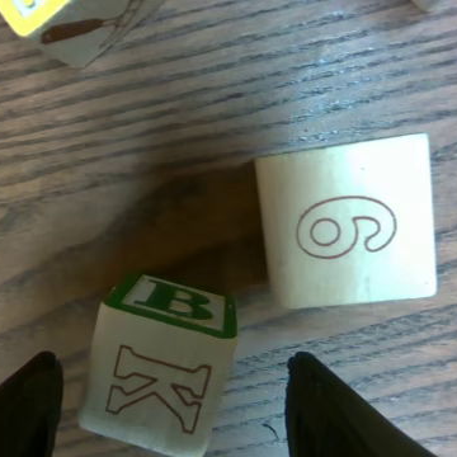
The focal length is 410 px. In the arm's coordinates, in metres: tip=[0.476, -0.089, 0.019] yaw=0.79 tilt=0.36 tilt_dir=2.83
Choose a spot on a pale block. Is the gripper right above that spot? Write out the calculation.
Pale block: at (74, 27)
Spot straight below the gripper: (164, 375)
Gap right in the picture ≈ -0.020 m
Gap up in the picture ≈ 0.076 m
Picture right, in the arm's axes = (cos(yaw), sin(yaw)) = (cos(0.79), sin(0.79)) = (0.704, 0.710)
Picture up, in the arm's axes = (-sin(yaw), cos(yaw)) = (-0.710, 0.704)
Move = gap right × picture right + gap up × picture up = -0.020 × (0.704, 0.710) + 0.076 × (-0.710, 0.704) = (-0.068, 0.039) m
Target = tip + move = (0.476, -0.089) + (-0.068, 0.039) = (0.408, -0.050) m
Length of the move = √((-0.068)² + 0.039²) = 0.078 m
Lined up (within 0.02 m)? 0.078 ≥ 0.02, so no
